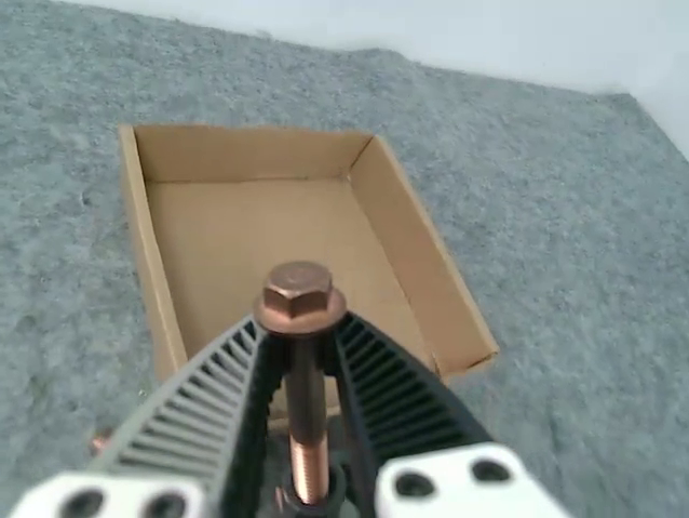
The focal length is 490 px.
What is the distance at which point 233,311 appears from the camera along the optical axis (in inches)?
11.19

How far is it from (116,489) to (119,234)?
0.805 ft

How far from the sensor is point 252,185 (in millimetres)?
336

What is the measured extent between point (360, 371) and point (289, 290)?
2.3 cm

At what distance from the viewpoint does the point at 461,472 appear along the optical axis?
0.241 ft

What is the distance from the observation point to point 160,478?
0.073 metres

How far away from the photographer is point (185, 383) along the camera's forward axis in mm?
97

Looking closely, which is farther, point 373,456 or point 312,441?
point 312,441

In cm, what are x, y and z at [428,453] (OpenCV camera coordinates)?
(1.4, 3.2, 8.0)

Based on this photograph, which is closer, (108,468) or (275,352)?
(108,468)

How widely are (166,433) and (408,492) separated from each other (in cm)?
4.2

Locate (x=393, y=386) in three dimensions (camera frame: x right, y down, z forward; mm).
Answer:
(10, 26, 99)

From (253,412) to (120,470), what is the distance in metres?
0.025

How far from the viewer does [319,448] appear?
0.144 meters

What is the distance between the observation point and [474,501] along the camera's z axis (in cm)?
6.9

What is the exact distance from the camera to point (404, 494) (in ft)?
0.238

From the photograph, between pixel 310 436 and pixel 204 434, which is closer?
pixel 204 434
